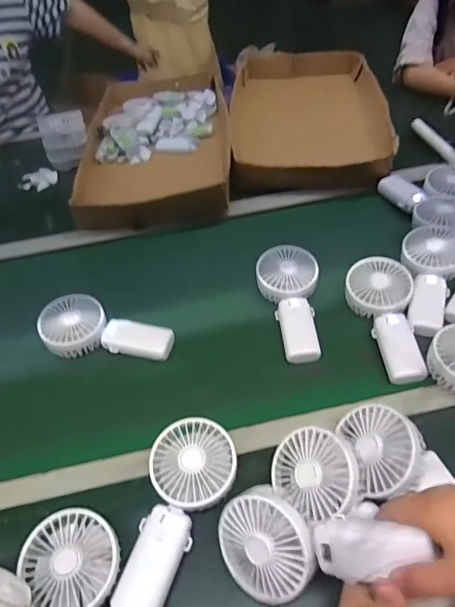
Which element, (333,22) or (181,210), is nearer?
(181,210)

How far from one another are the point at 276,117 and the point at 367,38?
1.51m

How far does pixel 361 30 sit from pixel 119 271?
211.4cm

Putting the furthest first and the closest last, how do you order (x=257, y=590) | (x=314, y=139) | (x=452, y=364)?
(x=314, y=139) → (x=452, y=364) → (x=257, y=590)

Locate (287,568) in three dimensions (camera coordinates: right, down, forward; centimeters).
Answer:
(5.0, 22.2, 38.3)

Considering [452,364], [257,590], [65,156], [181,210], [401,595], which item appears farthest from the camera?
[65,156]

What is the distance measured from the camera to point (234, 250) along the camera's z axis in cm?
86.1

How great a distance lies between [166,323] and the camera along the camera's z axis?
870 mm

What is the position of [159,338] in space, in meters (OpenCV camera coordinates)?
(-0.091, 0.047, 0.615)

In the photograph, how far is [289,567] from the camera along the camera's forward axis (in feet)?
1.25

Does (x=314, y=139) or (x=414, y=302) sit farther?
(x=314, y=139)

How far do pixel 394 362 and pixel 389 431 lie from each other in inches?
5.83

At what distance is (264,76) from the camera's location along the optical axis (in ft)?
3.62

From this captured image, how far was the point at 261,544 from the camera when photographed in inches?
15.61

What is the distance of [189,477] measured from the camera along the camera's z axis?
45.6 centimetres

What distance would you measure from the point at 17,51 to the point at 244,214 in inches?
28.80

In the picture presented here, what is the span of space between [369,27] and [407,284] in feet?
6.96

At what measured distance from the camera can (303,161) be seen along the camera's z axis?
118.5 centimetres

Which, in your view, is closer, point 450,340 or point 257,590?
point 257,590

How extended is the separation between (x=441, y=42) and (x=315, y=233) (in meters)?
0.64

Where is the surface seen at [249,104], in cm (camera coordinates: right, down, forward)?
(5.5, -49.6, 114.2)

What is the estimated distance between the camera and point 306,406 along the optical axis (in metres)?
0.61

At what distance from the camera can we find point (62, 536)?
1.397 feet
